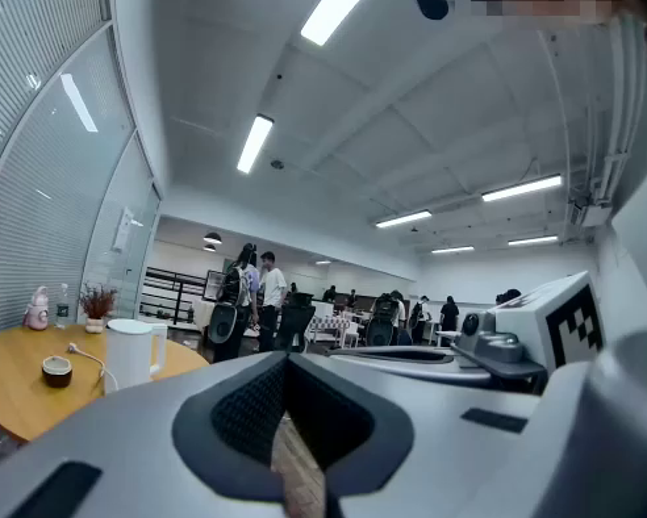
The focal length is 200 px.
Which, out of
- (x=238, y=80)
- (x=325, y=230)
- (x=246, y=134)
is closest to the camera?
(x=238, y=80)

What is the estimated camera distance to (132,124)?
1008mm

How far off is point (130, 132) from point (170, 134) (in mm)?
1217

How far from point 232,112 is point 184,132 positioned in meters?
0.984

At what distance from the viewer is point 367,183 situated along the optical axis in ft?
13.712

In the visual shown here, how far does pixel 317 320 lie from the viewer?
11.838ft

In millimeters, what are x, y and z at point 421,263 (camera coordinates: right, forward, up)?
(3093, 6133, -144)

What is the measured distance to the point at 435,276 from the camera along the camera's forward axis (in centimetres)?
587.8

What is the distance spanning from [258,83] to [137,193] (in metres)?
2.056

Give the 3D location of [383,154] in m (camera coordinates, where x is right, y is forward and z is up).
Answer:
(1.103, 3.289, 1.827)

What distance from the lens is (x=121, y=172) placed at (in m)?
1.128

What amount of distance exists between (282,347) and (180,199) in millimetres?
3082

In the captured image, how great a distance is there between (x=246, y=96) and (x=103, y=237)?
2480 millimetres

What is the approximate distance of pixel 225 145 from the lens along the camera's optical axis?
117.35 inches

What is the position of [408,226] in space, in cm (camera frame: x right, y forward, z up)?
(247.4, 567.5, 92.1)

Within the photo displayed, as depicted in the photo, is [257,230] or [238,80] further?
[257,230]

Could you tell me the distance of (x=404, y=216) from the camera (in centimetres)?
383.5

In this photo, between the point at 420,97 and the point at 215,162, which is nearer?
the point at 420,97

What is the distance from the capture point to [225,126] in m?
2.586

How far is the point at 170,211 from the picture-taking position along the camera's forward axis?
2.784 m

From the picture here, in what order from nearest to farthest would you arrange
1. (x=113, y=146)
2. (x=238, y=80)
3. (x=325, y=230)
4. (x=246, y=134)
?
(x=113, y=146)
(x=238, y=80)
(x=246, y=134)
(x=325, y=230)

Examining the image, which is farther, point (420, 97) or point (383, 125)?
point (383, 125)

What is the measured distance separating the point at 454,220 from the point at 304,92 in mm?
4676
